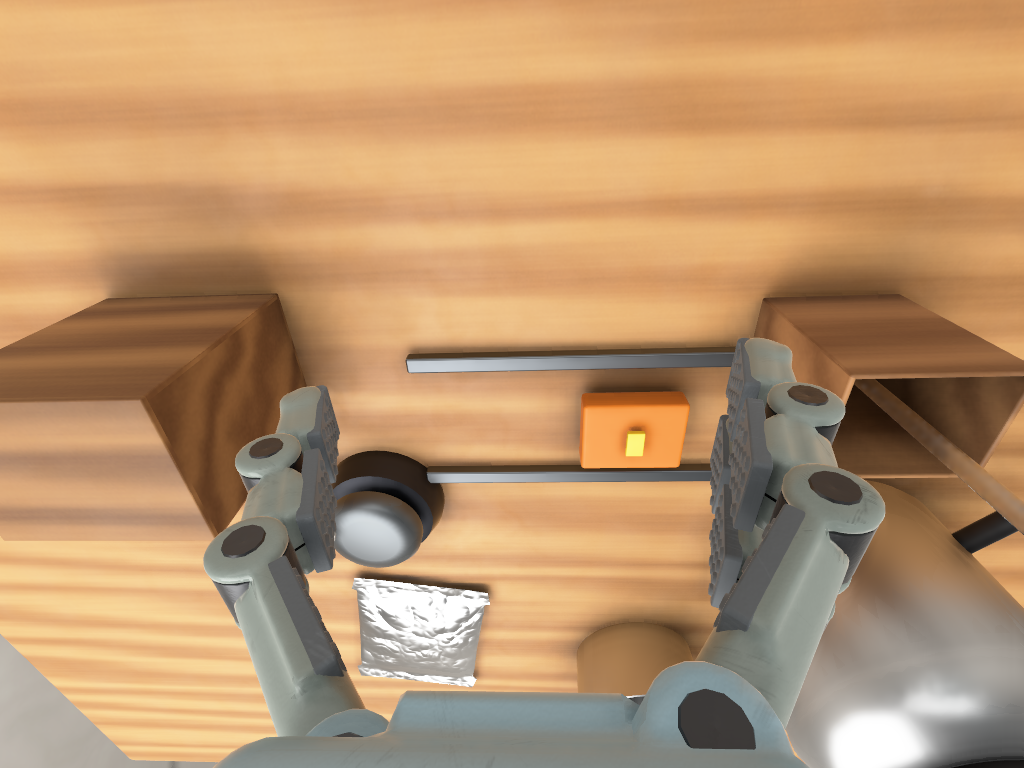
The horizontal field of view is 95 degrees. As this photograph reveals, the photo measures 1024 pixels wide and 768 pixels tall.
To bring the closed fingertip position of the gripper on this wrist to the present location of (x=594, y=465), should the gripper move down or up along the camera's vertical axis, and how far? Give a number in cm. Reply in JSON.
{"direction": "down", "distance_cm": 5.3}

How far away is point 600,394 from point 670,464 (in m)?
0.074

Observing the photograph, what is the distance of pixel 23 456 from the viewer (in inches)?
8.82

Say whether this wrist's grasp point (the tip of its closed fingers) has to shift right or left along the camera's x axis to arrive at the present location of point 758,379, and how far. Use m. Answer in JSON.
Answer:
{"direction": "right", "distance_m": 0.054}

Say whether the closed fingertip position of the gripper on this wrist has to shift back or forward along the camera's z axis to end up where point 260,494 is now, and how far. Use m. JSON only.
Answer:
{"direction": "back", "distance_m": 0.040}

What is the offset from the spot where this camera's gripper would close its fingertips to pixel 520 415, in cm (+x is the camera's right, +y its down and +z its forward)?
(0.3, 1.7, 21.4)

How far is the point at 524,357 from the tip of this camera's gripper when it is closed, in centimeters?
17.9

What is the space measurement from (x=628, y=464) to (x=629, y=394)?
0.175 ft

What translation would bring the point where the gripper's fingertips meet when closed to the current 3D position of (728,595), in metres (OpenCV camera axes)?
(0.027, 0.023, -0.079)

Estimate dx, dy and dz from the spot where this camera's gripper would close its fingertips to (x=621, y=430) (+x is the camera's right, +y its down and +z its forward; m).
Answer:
(0.072, 0.025, 0.184)

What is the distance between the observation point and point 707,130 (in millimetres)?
257

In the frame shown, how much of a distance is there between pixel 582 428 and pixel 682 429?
0.069 m

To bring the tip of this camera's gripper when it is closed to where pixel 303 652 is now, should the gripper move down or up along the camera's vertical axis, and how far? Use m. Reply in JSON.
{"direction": "down", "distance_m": 0.035}

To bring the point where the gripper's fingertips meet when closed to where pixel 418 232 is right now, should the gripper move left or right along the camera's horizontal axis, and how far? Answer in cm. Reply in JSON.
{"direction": "left", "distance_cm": 6.1}

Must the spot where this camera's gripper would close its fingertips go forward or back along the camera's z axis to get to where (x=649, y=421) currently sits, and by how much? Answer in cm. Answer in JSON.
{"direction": "forward", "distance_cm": 17.9}

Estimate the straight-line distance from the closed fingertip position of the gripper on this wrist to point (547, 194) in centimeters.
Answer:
17.8

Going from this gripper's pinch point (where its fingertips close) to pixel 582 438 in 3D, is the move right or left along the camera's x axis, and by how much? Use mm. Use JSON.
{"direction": "right", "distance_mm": 46}

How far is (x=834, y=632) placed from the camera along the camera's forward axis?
0.300 meters

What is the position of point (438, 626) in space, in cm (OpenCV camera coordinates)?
(-7.5, 24.9, 48.5)

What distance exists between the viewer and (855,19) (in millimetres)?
230
